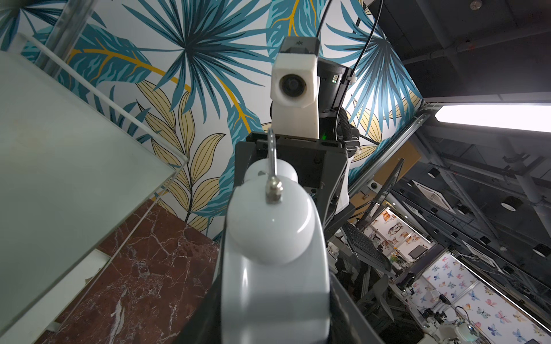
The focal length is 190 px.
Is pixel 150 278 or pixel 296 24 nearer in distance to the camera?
pixel 150 278

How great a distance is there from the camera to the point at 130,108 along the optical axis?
63.4 centimetres

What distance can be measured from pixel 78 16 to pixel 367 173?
1.046m

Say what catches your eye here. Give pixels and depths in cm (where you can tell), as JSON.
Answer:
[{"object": "shelf", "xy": [74, 148], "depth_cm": 17.6}, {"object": "white bell clock", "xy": [274, 253]}]

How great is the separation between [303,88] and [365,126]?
689 millimetres

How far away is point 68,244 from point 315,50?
0.672 feet

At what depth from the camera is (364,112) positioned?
28.66 inches

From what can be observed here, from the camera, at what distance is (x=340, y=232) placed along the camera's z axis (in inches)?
36.14

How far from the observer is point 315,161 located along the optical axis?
0.186 metres

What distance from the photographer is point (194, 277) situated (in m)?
0.581

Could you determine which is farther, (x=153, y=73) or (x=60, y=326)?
(x=153, y=73)

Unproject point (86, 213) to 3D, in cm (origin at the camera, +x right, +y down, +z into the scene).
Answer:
(-14.0, 2.9, 14.3)

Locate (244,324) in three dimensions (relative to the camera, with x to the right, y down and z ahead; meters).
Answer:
(-0.011, 0.053, 0.071)

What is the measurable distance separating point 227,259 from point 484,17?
11.695 feet

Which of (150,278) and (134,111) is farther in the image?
(134,111)

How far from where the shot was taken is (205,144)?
69.7 cm

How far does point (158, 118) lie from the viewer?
653mm

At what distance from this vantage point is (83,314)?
355 mm
